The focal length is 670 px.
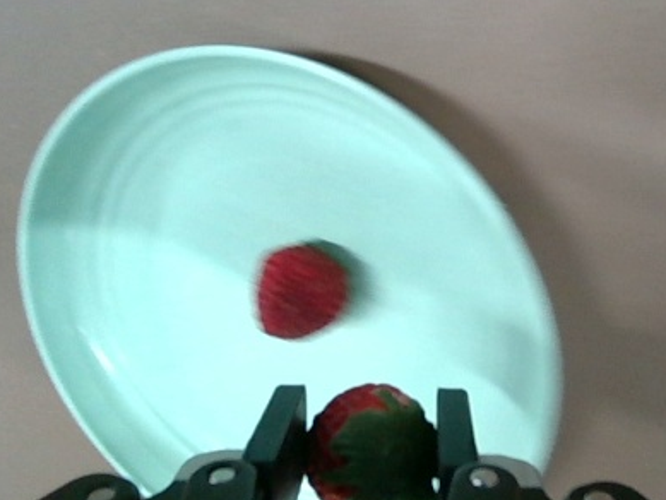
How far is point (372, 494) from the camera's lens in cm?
14.0

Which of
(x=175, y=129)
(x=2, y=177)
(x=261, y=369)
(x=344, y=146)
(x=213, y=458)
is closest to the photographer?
(x=213, y=458)

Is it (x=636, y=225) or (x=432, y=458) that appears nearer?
(x=432, y=458)

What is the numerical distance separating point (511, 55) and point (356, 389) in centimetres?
10.4

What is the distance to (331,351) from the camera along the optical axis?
0.813 feet

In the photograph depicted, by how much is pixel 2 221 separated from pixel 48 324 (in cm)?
5.6

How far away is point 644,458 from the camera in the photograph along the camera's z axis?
0.217m

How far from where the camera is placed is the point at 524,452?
0.682ft

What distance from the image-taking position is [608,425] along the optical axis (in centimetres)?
21.8

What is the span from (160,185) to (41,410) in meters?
0.151

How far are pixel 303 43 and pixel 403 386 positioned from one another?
0.123 meters

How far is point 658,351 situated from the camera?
0.658 ft

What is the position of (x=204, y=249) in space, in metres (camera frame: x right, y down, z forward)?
(-0.047, -0.001, 0.254)

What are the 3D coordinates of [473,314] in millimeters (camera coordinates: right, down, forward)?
(46, 21, 215)

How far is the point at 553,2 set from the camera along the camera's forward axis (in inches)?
6.88

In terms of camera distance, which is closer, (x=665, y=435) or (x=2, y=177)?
(x=665, y=435)

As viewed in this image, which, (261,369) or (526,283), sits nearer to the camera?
(526,283)

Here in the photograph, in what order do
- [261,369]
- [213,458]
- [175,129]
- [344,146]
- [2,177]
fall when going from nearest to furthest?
1. [213,458]
2. [344,146]
3. [175,129]
4. [261,369]
5. [2,177]

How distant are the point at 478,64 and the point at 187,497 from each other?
13.8cm

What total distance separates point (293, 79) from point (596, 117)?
0.090 m

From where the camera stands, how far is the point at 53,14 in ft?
0.808

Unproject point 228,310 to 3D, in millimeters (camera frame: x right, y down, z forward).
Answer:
(-39, 23, 261)

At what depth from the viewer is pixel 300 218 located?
23.1cm
